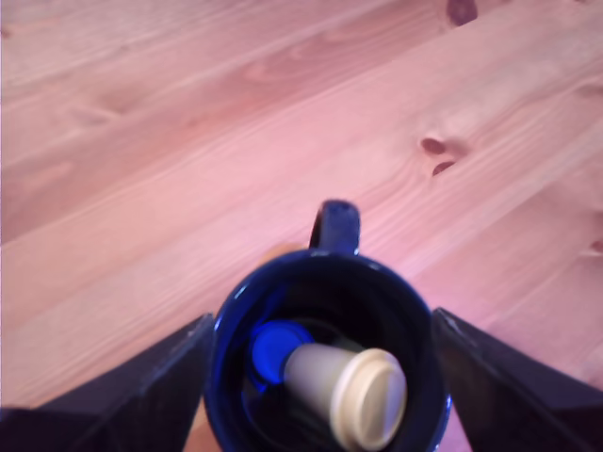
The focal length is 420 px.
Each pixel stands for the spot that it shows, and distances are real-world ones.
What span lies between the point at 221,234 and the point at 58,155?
0.11 m

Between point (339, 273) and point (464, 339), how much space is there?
6.5cm

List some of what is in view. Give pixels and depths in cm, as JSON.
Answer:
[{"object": "blue capsule", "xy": [275, 350], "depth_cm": 17.9}, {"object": "mug", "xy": [337, 229], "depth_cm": 16.8}]

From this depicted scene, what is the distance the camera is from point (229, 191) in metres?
0.26

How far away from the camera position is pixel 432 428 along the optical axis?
0.428ft

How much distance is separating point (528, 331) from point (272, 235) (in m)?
0.16

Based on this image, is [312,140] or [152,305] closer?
[152,305]

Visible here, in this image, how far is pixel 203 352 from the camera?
0.11 m

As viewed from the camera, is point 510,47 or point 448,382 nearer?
point 448,382

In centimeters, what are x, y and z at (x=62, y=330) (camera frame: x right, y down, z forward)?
(-12.5, 5.2, 22.1)

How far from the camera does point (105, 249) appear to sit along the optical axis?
239 millimetres

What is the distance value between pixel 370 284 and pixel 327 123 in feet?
0.51

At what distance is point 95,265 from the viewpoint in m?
0.23

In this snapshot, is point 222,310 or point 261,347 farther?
point 261,347

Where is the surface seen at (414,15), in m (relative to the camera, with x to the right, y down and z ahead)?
(0.086, -0.168, 0.334)

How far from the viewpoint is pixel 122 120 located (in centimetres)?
27.1

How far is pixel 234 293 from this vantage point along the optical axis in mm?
141

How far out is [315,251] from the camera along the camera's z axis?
0.15 m
